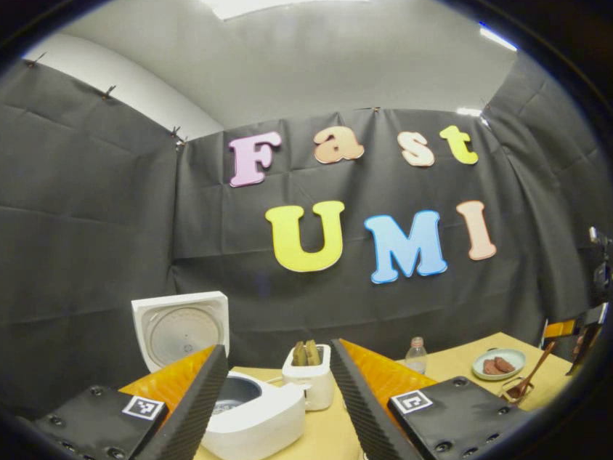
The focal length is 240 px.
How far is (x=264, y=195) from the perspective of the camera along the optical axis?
110.0 centimetres

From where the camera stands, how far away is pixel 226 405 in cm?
44.9

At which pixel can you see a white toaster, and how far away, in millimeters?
(310,382), 472 millimeters

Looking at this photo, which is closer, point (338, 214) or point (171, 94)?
point (338, 214)

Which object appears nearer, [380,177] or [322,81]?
[380,177]

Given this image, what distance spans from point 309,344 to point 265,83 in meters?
3.074

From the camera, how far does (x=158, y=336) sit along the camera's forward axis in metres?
0.404

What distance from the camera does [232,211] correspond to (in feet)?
3.602

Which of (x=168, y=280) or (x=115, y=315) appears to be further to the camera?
(x=168, y=280)

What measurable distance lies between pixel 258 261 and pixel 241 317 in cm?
30.3

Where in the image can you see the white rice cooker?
(256, 422)

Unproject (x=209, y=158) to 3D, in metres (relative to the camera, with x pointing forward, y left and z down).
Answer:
(1.237, 0.563, -0.500)

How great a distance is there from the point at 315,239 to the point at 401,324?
556 millimetres

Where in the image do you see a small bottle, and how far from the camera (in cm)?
(416, 355), 43.9 cm

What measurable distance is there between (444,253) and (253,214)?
0.889 metres

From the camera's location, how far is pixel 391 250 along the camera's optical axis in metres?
0.928

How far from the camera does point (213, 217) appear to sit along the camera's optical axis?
110.1 cm

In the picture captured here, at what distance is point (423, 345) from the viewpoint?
2.517ft

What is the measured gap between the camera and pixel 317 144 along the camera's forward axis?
3.750 ft

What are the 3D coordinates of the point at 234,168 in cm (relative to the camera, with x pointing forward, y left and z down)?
(118.8, 38.3, -38.6)
